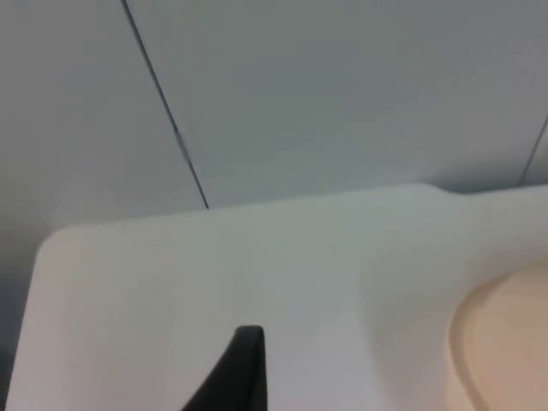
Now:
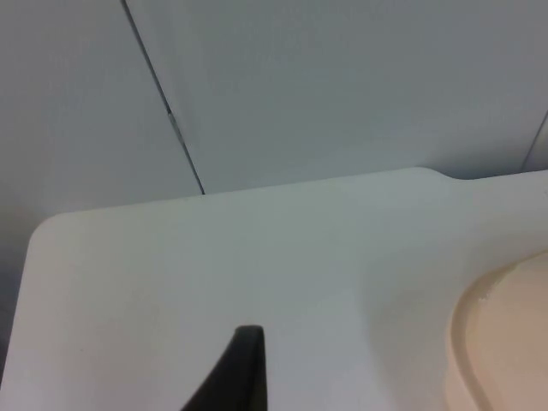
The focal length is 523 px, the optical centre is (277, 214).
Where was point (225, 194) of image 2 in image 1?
[229, 209]
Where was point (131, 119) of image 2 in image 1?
[138, 137]
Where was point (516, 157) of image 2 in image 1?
[513, 172]
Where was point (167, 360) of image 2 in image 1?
[173, 372]
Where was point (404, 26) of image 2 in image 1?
[401, 46]
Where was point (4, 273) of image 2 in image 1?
[12, 288]
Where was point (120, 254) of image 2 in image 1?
[126, 268]
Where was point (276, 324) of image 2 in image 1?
[279, 336]
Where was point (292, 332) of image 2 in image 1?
[295, 344]
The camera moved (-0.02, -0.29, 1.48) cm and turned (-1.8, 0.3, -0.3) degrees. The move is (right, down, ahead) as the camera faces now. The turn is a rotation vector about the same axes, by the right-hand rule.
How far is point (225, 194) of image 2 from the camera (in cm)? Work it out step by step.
Same point in image 1: (229, 209)
Lens distortion: small
With the camera's turn undone = (229, 209) rotated by (1.8, -0.3, 0.3) degrees = (226, 192)
Shift in y = 192 − 194 = -2 px, too small to triangulate
Depth by eye ≈ 64.8 cm
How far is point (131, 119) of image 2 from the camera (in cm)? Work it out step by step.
Same point in image 1: (138, 137)
Lens distortion: small
With the camera's turn undone = (138, 137) rotated by (1.8, -0.3, 0.3) degrees = (135, 119)
Shift in x = 135 − 131 = 4 px, too small to triangulate
Depth by eye ≈ 52.6 cm
